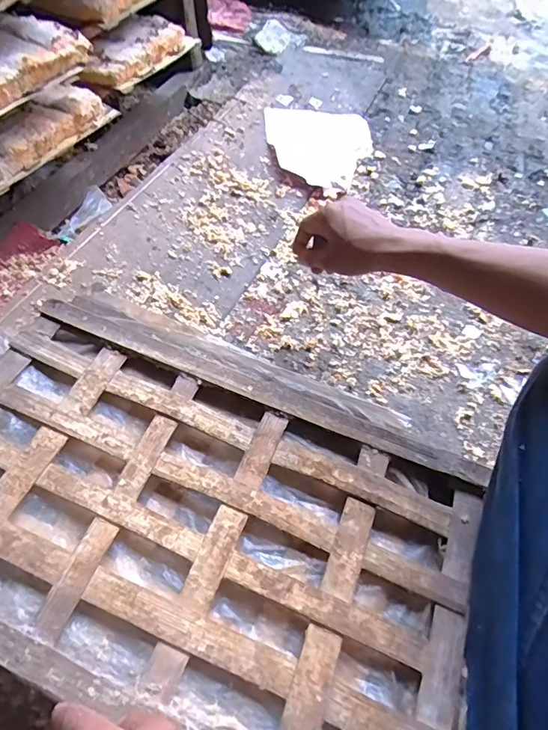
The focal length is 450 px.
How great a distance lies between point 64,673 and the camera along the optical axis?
34.9cm

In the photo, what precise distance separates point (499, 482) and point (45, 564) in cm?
40.2

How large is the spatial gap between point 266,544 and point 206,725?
0.142m

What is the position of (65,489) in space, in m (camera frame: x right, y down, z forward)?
(-0.201, 0.120, 0.439)

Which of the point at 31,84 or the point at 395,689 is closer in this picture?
the point at 395,689

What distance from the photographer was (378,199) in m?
0.795

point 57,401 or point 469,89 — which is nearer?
point 57,401

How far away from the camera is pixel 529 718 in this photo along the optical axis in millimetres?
321

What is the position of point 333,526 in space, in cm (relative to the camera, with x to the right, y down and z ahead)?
(5.7, 15.4, 43.2)

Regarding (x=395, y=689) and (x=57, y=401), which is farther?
(x=57, y=401)

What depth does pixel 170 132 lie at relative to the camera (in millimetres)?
862

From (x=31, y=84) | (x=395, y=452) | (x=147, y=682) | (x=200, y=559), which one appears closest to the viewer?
(x=147, y=682)

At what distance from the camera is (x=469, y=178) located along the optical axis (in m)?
0.845

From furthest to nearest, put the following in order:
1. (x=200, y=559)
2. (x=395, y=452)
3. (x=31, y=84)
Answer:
(x=31, y=84) > (x=395, y=452) > (x=200, y=559)

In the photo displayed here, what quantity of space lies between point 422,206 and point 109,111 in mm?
514

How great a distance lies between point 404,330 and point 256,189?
1.182 feet

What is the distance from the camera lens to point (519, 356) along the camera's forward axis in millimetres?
607

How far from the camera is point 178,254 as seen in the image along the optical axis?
2.201 ft

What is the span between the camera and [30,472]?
442 mm

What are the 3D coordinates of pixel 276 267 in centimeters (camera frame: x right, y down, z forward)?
(0.4, -14.9, 69.4)

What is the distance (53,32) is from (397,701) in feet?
2.600

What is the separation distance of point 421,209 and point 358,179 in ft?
0.415

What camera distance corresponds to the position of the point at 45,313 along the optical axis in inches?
21.13
